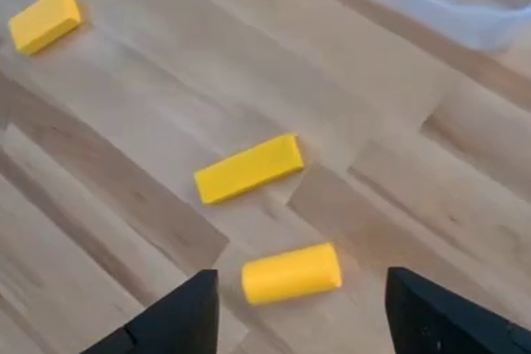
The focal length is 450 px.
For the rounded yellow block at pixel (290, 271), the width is 0.030 m.
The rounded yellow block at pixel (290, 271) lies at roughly 0.291 m from the camera.
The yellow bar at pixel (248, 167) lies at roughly 0.311 m from the camera.
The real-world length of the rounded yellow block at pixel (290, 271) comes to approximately 0.065 m.
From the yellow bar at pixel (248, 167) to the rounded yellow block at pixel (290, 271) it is 0.077 m.
